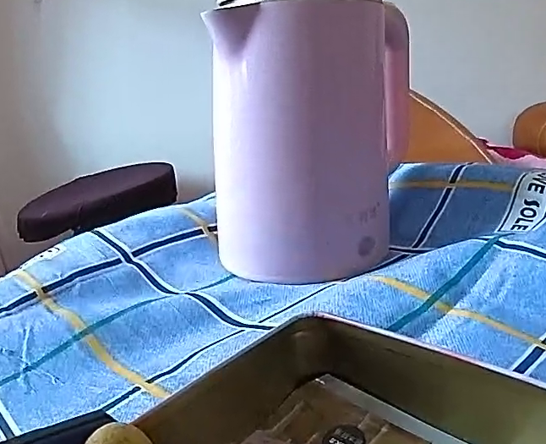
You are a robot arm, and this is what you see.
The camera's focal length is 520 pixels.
From where the picture was taken, the point at x=382, y=202 is about 0.389 meters away.
Measured in 3D, the distance from the point at x=513, y=248 to the point at x=124, y=371 is 0.265 meters.
Behind the point at x=513, y=248, at a greater camera distance, sits the point at x=144, y=95, by 1.768 meters.
The point at x=159, y=385 appears at a camera distance of 0.264 meters.
Seen from the camera, the point at x=51, y=369 lies at a depth of 0.293 meters.
